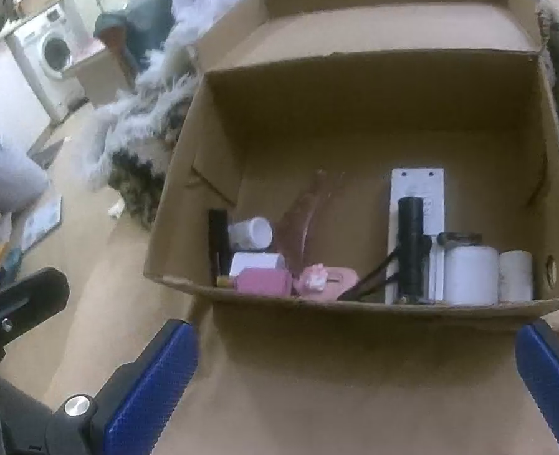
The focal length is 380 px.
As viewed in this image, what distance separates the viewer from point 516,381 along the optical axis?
20.9cm

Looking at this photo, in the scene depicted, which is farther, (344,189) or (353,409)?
(344,189)

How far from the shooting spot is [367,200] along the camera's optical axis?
33.1 cm

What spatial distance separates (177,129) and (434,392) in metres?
0.342

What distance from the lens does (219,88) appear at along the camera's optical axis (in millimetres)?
335

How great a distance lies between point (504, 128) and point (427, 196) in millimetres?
108

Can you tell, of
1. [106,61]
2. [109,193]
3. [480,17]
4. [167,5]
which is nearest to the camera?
[480,17]

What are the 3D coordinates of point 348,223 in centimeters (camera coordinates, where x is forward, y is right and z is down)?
(32.9, 5.9, -0.4)

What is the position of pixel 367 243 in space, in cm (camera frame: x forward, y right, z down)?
(31.4, 7.3, 1.4)

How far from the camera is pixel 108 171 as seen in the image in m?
0.453

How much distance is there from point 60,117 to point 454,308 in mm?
3086

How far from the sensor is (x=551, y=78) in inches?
12.19

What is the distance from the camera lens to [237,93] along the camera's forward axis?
13.33 inches

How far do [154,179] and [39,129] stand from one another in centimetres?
271.5

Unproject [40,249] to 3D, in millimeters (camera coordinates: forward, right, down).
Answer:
(1419, -1042, 99)

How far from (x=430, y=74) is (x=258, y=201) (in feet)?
0.650

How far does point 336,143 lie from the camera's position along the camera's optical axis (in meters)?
0.365

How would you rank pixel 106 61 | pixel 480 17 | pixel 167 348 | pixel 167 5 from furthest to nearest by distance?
pixel 106 61
pixel 167 5
pixel 480 17
pixel 167 348

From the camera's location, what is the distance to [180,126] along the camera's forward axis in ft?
1.283

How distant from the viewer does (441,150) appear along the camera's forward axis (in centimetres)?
32.1

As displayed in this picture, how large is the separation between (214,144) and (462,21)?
0.254 m

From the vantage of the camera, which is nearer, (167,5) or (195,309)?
(195,309)

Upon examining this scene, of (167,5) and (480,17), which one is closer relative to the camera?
(480,17)
